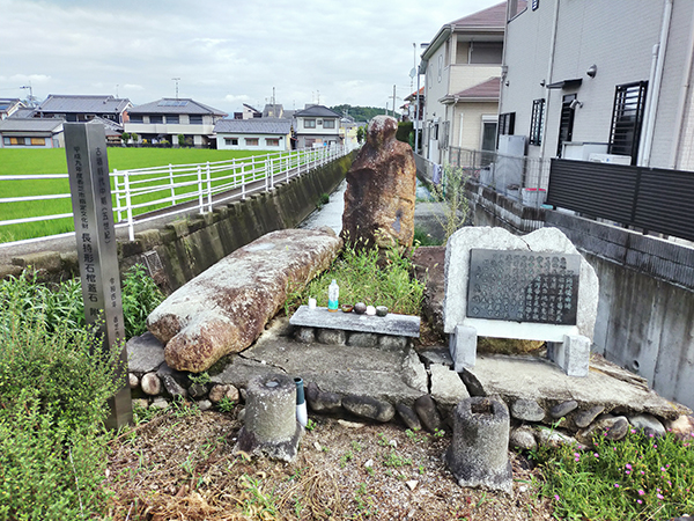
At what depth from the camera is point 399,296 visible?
5.93 m

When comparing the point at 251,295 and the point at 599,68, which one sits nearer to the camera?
the point at 251,295

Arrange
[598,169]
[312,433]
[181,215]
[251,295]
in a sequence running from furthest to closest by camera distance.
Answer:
[181,215] → [598,169] → [251,295] → [312,433]

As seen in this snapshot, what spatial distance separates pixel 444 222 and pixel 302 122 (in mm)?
51719

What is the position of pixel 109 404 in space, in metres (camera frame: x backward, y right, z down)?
(-3.89, -1.88, 1.14)

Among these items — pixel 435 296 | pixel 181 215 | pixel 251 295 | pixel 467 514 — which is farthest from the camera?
pixel 181 215

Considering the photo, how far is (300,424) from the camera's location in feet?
13.0

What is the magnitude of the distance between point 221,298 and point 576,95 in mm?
10161

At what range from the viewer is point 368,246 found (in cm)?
791

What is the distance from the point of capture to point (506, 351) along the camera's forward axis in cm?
501

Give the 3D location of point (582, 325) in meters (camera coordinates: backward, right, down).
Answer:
(-4.59, 2.19, 0.61)

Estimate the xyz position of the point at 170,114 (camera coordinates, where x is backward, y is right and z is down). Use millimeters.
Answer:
(-57625, -20631, -17114)

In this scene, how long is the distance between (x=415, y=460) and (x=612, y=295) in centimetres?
439

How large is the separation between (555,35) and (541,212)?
610cm

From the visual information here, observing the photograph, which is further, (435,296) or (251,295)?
(435,296)

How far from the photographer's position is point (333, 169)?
111ft

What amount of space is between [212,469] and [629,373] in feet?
12.9

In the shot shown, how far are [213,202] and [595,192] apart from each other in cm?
836

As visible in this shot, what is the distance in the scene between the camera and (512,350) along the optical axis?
5.01 m

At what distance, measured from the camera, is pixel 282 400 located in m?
3.59

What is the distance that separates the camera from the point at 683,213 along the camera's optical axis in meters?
5.63

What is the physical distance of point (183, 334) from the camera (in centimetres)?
434

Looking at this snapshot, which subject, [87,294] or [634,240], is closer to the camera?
[87,294]
